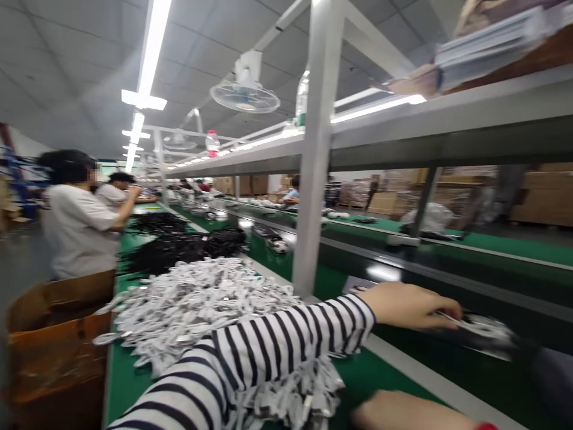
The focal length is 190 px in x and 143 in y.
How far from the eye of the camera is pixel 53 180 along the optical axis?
928 mm

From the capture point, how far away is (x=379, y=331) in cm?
36.6

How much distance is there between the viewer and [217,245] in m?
0.684

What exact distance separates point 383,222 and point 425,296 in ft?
3.520

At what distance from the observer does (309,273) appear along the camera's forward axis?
0.446 m

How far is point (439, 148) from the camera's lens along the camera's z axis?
822mm

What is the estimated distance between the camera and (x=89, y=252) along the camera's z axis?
0.919 m

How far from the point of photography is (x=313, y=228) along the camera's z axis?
39.9cm

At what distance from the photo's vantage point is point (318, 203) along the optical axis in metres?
0.384

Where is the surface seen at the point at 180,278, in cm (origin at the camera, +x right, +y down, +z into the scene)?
(-26.5, 21.2, 45.1)

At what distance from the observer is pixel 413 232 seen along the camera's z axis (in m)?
1.014

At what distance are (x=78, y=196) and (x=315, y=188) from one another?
1.154 metres

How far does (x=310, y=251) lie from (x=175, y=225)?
1057mm

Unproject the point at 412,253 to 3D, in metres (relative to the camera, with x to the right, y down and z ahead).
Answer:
(0.698, 0.287, 1.108)

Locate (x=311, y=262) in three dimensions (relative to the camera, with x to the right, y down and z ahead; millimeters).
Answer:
(55, 143, 435)
